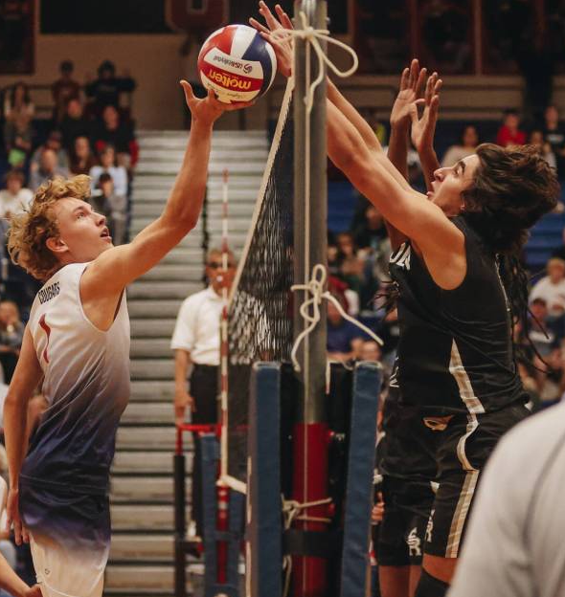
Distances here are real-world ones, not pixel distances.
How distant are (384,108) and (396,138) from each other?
16973 millimetres

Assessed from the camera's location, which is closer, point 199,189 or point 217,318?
point 199,189

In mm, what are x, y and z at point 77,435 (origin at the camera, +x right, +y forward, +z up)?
(-778, 4578, -520)

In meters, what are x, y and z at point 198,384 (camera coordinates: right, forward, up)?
(-0.79, 11.34, -0.80)

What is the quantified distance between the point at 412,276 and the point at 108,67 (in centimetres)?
1690

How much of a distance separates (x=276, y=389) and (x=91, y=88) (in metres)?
17.2

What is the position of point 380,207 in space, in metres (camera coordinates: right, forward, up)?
(0.33, 4.05, 0.31)

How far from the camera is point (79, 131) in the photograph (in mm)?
18474

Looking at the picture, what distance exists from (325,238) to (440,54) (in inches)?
781

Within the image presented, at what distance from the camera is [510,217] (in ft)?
14.5

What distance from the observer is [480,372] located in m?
4.40

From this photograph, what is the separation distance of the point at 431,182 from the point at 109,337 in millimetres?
1586

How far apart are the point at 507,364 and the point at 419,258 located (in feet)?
1.68

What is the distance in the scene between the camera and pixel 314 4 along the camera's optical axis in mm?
3785

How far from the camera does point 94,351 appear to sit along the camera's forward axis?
15.0 ft

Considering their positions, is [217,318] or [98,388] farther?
[217,318]

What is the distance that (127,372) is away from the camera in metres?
4.66

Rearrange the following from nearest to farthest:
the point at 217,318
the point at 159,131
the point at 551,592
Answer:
the point at 551,592, the point at 217,318, the point at 159,131

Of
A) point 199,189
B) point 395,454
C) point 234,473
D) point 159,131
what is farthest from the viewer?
point 159,131

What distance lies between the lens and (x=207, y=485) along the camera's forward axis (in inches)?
307

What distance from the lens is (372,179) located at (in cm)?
403

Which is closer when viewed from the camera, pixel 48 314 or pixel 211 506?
pixel 48 314

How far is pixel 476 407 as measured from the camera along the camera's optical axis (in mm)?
4389
